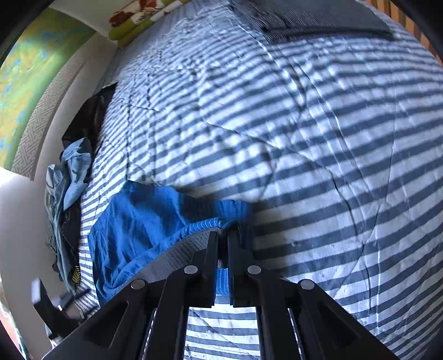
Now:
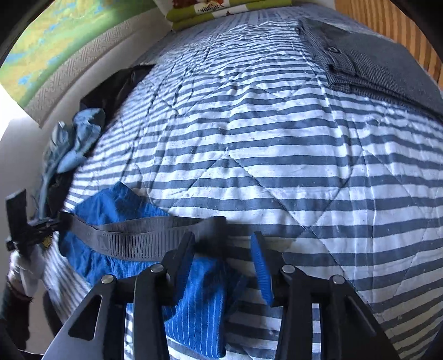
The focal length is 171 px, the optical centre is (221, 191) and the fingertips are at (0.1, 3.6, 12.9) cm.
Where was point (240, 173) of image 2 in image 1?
[220, 131]
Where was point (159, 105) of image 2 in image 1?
[137, 112]
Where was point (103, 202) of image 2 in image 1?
[116, 203]
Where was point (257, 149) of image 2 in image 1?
[227, 109]
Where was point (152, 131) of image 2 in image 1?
[139, 133]
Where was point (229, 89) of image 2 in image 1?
[190, 76]
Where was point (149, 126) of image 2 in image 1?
[135, 131]
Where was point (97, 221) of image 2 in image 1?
[115, 224]
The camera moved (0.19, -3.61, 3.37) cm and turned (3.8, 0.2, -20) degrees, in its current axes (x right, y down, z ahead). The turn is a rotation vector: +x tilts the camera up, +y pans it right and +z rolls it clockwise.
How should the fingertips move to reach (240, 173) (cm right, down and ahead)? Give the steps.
Match in image 1: (220, 131)
Lens distortion: too large to triangulate
Estimated depth ≈ 15.6 cm
Right of the camera = (x − centre x) × depth ÷ focal length = (240 − 221) × 15.6 ÷ 171 = 1.7 cm
Down from the camera = (y − centre y) × depth ÷ focal length = (173 − 191) × 15.6 ÷ 171 = -1.6 cm
From the fingertips = (right, down, depth) − fingertips = (1.7, -1.6, 15.6) − (0.1, 3.6, 12.9) = (1.6, -5.2, 2.7) cm
If I closed now, would that point be between the fingertips? no
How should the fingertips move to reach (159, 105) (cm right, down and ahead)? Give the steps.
Match in image 1: (137, 112)
Lens distortion: too large to triangulate
Estimated depth ≈ 27.4 cm
Right of the camera ≈ -11.5 cm
Down from the camera ≈ -16.0 cm
From the fingertips = (right, down, depth) − fingertips = (-11.5, -16.0, 27.4) − (0.1, 3.6, 12.9) = (-11.6, -19.6, 14.5) cm
If I closed now, would that point be between the fingertips? no
